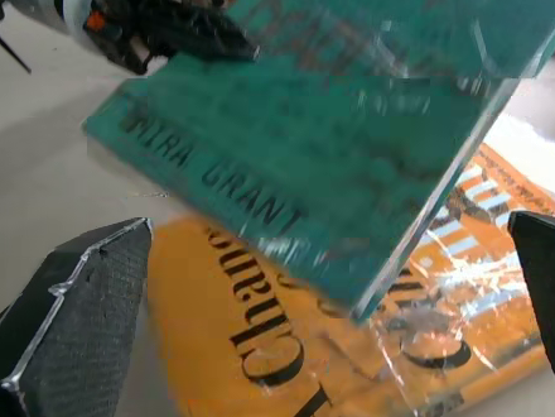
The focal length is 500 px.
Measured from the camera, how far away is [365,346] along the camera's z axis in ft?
0.76

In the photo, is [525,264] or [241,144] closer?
[525,264]

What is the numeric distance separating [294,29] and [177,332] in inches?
6.05

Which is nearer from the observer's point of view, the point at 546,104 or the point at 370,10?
the point at 370,10

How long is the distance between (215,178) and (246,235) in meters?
0.03

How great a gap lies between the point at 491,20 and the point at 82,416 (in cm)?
19.8

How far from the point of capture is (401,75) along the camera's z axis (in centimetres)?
19.7

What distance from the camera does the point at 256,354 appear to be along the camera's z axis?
0.759 ft

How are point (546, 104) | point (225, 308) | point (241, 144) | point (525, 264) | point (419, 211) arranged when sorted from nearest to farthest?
point (525, 264) < point (419, 211) < point (241, 144) < point (225, 308) < point (546, 104)

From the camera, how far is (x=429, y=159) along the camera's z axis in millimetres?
175

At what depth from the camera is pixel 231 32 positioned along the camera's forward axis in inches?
9.10

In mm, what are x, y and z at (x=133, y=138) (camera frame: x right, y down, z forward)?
(-64, -31, 220)

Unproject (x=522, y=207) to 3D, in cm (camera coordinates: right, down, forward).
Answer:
(13.9, 0.0, 28.0)

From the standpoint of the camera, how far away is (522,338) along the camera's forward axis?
230 millimetres

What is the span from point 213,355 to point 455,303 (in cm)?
11.7

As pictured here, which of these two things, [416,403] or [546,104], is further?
[546,104]

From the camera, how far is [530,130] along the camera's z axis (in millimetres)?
369

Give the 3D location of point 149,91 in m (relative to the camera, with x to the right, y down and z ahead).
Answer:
(-0.060, -0.055, 0.233)

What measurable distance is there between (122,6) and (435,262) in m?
0.21

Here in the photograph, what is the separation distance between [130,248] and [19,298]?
0.03m

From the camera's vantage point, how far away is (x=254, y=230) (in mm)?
180

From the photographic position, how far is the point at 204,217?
0.19 metres

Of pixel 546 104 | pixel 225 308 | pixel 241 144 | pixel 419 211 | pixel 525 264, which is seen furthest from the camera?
pixel 546 104
